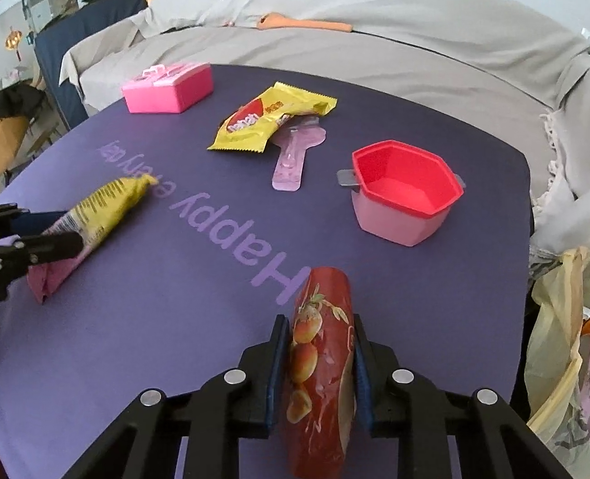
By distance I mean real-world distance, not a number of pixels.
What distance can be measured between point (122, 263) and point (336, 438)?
0.16 m

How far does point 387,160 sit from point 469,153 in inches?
4.71

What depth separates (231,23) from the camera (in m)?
1.00

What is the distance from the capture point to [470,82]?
447 mm

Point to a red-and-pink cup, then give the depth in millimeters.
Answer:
(402, 194), 185 millimeters

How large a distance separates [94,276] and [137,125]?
220mm

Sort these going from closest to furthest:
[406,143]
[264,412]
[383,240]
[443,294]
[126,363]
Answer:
[264,412] → [126,363] → [443,294] → [383,240] → [406,143]

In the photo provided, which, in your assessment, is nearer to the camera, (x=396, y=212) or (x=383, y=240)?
(x=396, y=212)

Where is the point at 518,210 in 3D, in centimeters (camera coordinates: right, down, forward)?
(18.7, -2.8, 18.2)

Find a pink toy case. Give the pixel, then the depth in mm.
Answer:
(169, 88), 268 mm

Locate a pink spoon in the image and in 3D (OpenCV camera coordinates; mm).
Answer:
[293, 158], at (-1, -61, 206)

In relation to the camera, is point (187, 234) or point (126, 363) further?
point (187, 234)

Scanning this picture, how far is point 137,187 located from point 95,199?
3.5cm

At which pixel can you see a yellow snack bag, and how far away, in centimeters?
[266,122], 21.7 centimeters

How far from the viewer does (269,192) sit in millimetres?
193

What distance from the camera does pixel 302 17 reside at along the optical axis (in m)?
0.81

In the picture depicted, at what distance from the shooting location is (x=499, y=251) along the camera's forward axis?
15.6 centimetres

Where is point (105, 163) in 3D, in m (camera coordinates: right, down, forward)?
(-0.201, -0.083, 0.240)

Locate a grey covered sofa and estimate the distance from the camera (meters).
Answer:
[407, 54], 0.542 meters

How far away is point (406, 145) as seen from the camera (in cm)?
17.4

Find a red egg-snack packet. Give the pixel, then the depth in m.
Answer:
(321, 394), 0.079 m

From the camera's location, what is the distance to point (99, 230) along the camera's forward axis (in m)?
0.16

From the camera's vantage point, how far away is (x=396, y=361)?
0.08 metres
